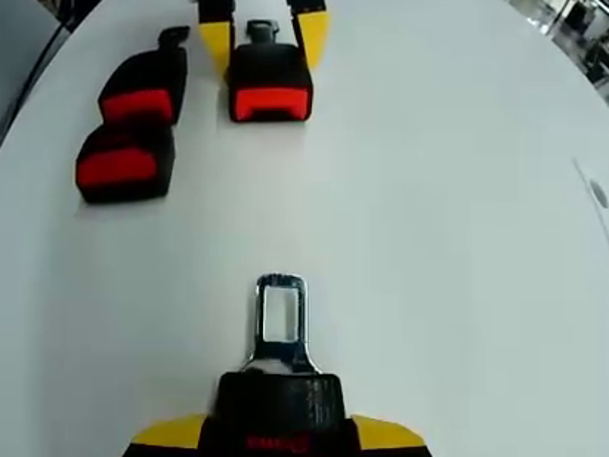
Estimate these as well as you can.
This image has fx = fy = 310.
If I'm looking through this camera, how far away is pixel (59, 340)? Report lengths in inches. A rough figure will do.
5
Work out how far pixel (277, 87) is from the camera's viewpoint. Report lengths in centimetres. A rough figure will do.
18
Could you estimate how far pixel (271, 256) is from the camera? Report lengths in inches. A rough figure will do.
6
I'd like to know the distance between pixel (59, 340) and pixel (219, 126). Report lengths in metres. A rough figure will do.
0.16
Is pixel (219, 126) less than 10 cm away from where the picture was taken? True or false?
false
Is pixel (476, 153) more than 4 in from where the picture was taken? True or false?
true
